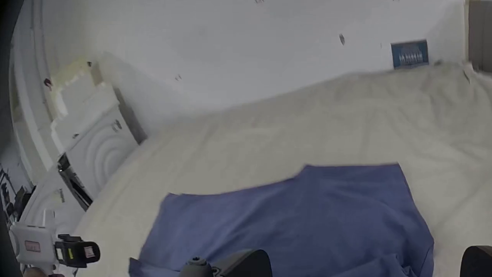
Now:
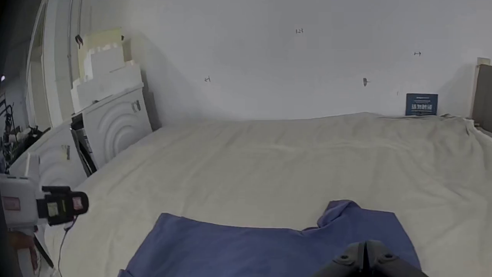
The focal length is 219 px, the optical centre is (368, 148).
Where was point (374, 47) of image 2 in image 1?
[345, 0]
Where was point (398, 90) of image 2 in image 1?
[381, 41]
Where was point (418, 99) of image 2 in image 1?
[405, 49]
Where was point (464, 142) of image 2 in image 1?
[465, 88]
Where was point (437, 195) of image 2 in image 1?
[442, 158]
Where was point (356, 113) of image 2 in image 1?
[339, 76]
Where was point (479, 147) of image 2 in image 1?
[484, 93]
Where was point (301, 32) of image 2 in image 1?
[261, 2]
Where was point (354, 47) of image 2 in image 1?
[323, 4]
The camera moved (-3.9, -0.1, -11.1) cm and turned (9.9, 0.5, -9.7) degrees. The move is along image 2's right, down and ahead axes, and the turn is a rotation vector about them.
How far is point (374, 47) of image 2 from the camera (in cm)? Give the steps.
Same point in image 1: (345, 0)
Lens distortion: too large to triangulate
Estimated depth ≈ 103.3 cm
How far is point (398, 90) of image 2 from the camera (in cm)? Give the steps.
Same point in image 1: (381, 41)
Lens distortion: too large to triangulate
Estimated depth ≈ 113.0 cm
